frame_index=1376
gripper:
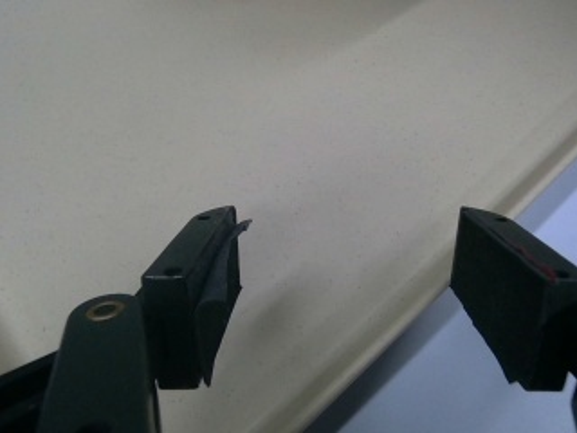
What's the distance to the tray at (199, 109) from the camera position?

21.5 centimetres

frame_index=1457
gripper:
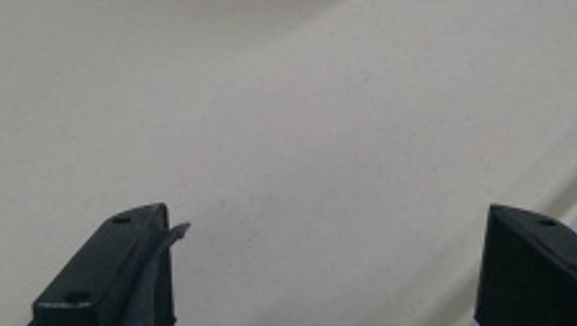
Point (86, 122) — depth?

21.6 centimetres

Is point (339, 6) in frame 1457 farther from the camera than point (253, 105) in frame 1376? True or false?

true

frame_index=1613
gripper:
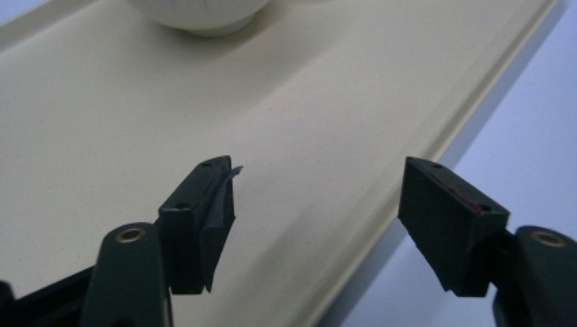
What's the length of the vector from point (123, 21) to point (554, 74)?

37.4 centimetres

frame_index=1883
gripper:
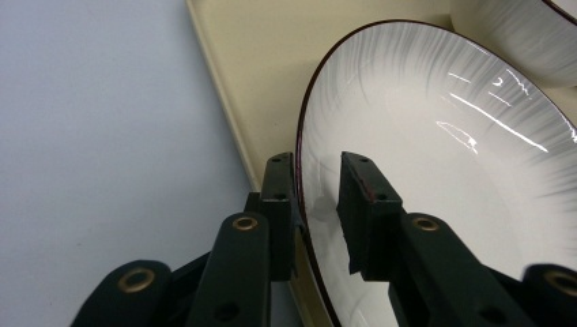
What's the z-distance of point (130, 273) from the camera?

6.0 centimetres

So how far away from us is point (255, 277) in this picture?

5.7 centimetres

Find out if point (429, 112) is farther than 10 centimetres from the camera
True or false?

true

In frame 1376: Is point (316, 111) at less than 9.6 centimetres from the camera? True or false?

false

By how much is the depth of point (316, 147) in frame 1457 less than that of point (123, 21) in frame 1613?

5.8 centimetres

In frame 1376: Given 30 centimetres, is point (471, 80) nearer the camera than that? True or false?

true

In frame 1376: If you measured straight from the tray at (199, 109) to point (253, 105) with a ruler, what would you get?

2.9 centimetres

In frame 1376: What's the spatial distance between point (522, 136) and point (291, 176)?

12.3 centimetres

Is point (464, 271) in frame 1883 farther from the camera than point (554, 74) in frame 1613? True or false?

false

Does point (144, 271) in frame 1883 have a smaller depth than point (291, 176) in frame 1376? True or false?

true

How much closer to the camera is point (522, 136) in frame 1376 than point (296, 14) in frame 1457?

5.3 centimetres

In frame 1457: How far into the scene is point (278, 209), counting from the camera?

20.0 centimetres

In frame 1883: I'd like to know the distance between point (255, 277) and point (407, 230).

3.8 centimetres

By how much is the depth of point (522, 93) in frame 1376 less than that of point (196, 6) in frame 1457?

4.2 centimetres

